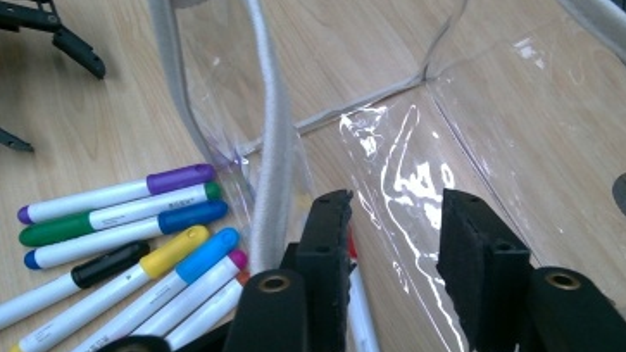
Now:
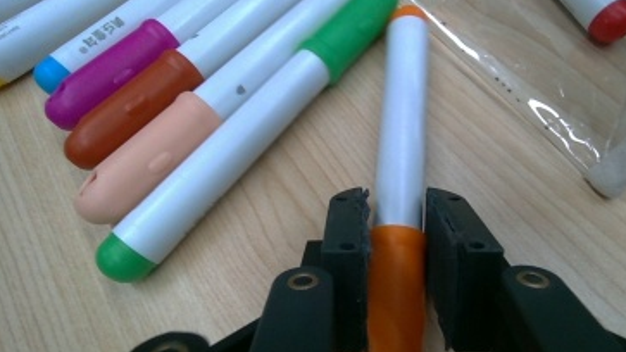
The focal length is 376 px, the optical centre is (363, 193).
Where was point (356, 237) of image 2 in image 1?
on the gripper
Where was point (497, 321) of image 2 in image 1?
on the gripper
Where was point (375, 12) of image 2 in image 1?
hidden
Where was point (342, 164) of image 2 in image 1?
out of view
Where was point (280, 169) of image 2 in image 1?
out of view
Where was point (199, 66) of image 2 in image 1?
out of view
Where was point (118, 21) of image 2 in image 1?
[105, 337]
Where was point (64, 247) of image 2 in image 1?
out of view
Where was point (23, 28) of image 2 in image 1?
[53, 332]
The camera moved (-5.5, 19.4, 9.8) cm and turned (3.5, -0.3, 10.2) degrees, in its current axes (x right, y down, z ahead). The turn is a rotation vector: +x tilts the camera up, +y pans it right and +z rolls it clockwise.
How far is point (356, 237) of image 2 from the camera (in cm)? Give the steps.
In image 1: it moves with the camera, so can't triangulate
Depth by eye ≈ 7.4 cm
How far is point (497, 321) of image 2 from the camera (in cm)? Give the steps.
In image 1: it moves with the camera, so can't triangulate
Depth by eye ≈ 7.1 cm
